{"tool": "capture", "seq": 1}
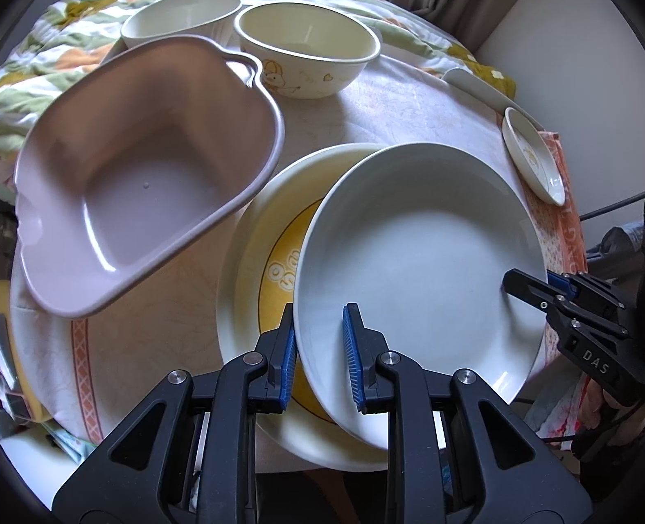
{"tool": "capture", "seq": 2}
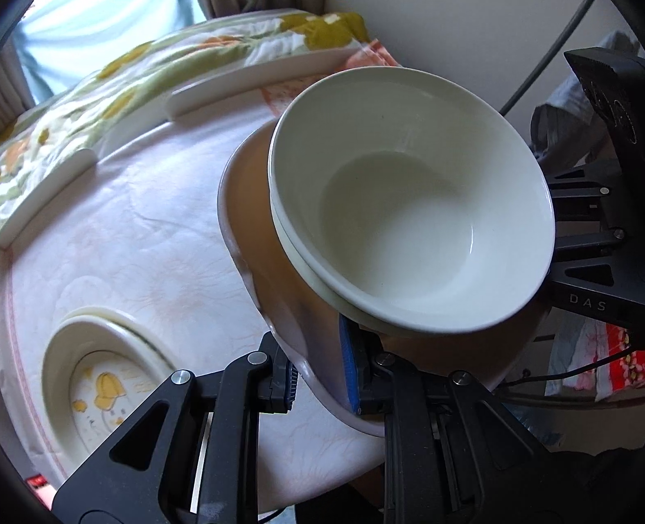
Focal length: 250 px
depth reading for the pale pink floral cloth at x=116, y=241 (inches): 7.1
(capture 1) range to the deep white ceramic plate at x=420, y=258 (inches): 5.7
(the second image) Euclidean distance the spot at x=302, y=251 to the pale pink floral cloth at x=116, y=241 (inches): 8.6
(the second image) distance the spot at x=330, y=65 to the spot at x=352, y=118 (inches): 9.4
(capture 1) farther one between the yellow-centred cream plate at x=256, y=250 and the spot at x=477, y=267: spot at x=477, y=267
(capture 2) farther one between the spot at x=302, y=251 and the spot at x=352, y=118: spot at x=352, y=118
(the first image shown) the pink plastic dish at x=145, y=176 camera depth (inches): 4.9
